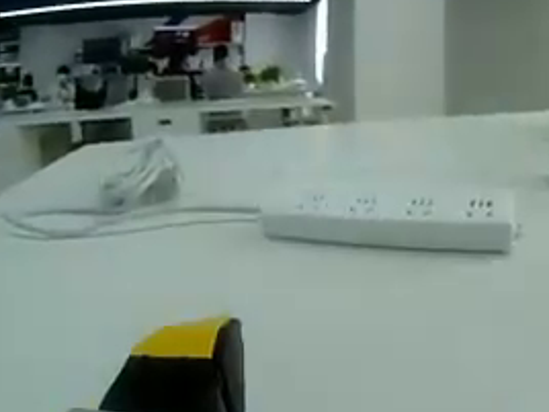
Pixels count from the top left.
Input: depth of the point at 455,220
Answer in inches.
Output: About 11.2 inches.
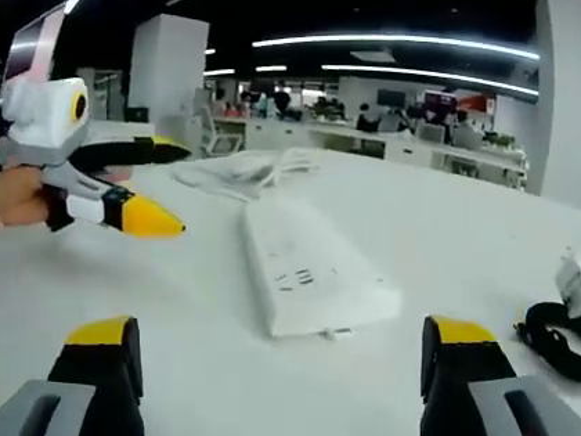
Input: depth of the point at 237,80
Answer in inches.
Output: About 193.2 inches.
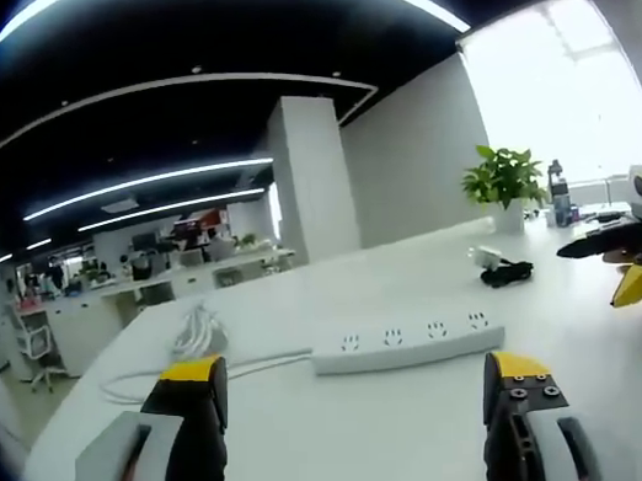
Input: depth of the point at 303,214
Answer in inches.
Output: About 110.0 inches.
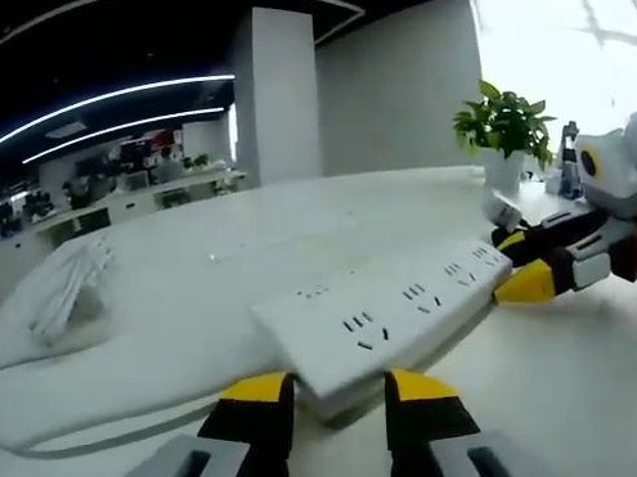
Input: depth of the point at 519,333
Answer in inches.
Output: About 5.4 inches.
